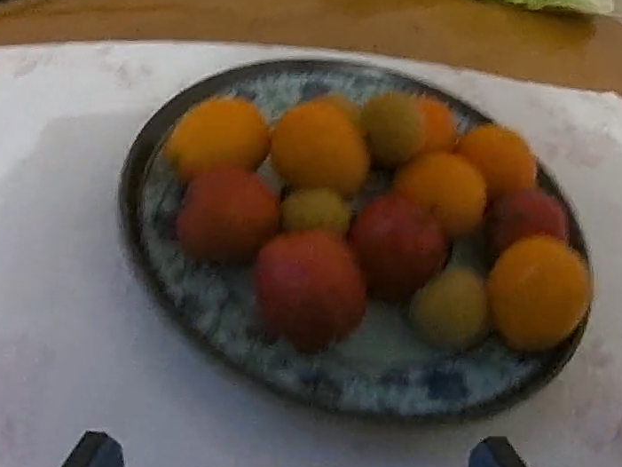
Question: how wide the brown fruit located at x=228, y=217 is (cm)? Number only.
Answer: 3

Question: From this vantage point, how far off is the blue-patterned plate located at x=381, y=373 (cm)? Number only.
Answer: 16

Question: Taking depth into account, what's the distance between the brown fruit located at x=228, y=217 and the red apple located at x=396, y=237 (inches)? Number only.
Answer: 2

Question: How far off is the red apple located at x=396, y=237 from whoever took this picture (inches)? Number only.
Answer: 6

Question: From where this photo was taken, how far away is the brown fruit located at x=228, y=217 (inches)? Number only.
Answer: 6

